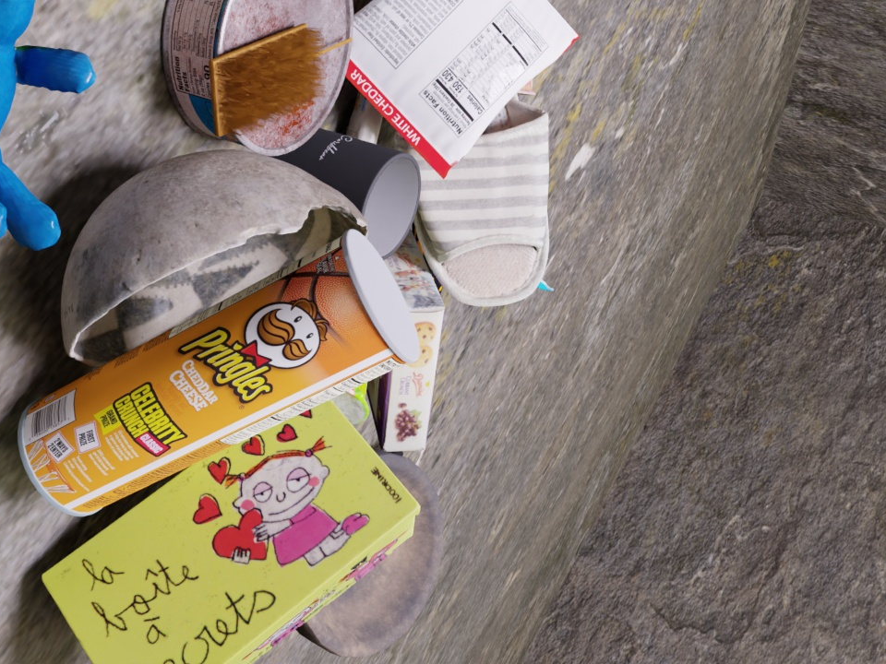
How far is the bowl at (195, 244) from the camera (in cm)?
48.0
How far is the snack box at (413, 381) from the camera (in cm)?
72.5
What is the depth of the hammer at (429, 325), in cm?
85.1
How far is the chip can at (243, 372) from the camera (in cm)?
46.3
